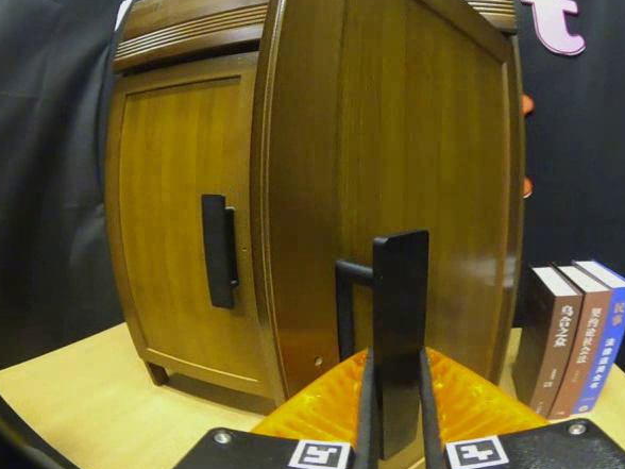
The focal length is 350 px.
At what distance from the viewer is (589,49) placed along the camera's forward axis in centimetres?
59.2

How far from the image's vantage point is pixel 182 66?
0.40 m

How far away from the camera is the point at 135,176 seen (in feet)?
1.47

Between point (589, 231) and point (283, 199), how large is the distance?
3.084ft

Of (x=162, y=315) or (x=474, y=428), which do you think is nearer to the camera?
(x=474, y=428)

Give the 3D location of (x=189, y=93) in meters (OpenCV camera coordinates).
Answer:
(-0.176, -0.205, 0.403)

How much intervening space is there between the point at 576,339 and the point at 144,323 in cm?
66.5

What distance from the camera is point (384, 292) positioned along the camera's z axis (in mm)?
123

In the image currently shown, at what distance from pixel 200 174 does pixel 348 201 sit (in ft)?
1.02

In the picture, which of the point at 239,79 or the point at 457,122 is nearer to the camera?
the point at 457,122

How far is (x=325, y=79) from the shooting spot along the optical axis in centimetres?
14.1

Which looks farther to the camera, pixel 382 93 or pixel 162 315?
pixel 162 315

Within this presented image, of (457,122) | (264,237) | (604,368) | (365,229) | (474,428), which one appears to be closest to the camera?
(474,428)

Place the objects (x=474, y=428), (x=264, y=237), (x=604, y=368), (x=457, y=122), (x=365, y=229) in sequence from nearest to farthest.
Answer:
(x=474, y=428)
(x=264, y=237)
(x=365, y=229)
(x=457, y=122)
(x=604, y=368)

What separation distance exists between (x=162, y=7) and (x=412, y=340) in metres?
0.58

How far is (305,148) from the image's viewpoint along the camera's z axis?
0.466ft

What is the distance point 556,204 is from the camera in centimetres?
73.4

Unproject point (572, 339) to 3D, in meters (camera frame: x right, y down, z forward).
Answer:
(0.342, 0.184, 0.350)

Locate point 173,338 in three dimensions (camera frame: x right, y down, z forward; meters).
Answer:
(-0.232, 0.195, 0.503)

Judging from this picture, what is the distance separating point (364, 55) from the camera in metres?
0.15

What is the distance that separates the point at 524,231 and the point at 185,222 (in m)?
0.83

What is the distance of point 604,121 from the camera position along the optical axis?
62.5 centimetres

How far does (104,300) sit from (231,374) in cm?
85.4
